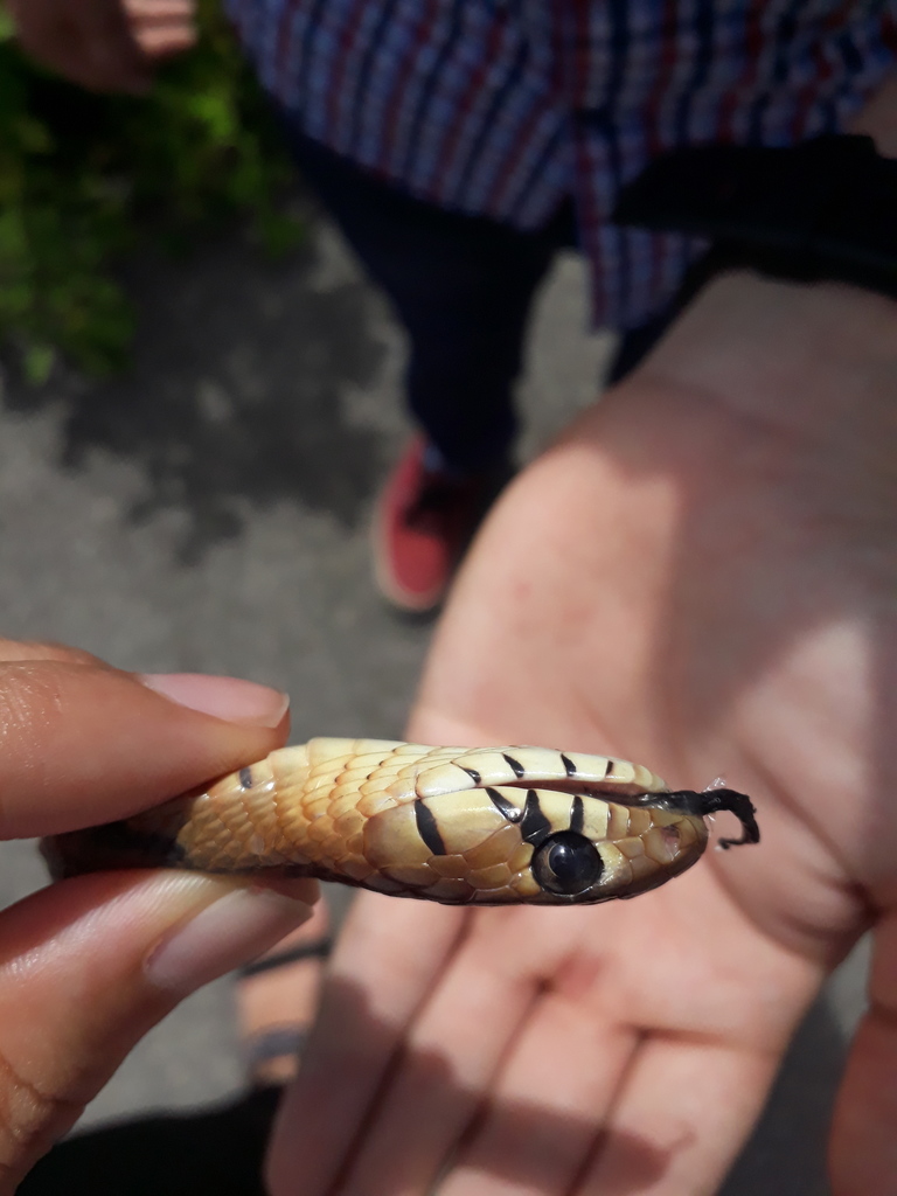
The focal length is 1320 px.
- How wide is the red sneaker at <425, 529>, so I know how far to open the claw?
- Around 11.7 cm, I'd say.
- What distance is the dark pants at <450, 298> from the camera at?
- The depth is 118.6 cm.
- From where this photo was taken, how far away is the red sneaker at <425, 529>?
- The depth is 157.3 cm.
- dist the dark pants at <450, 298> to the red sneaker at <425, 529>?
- Close to 43.1 cm.
